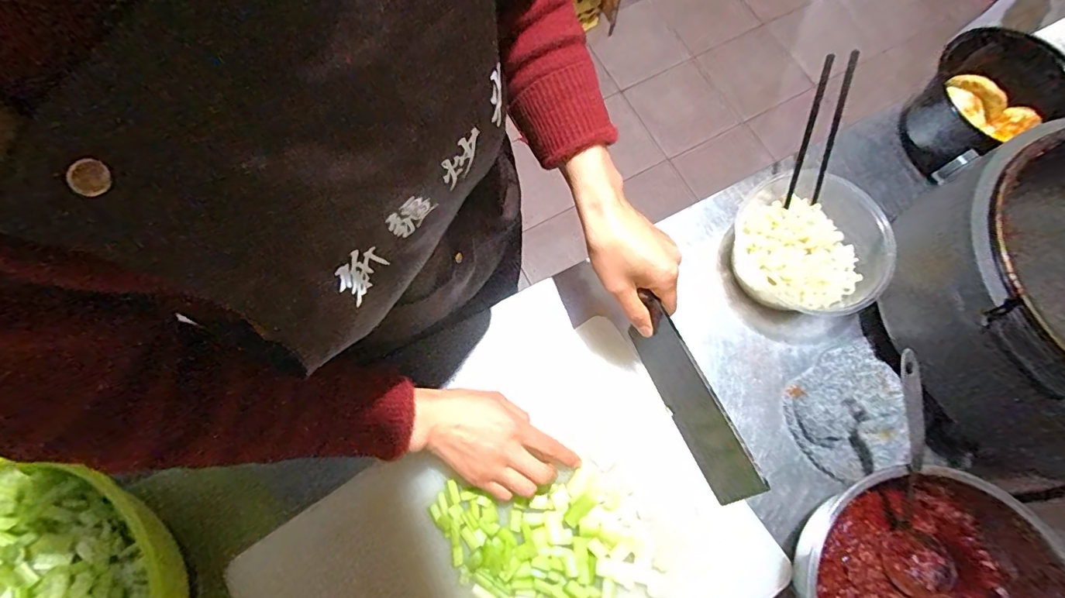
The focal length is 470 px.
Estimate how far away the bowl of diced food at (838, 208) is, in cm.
55.0
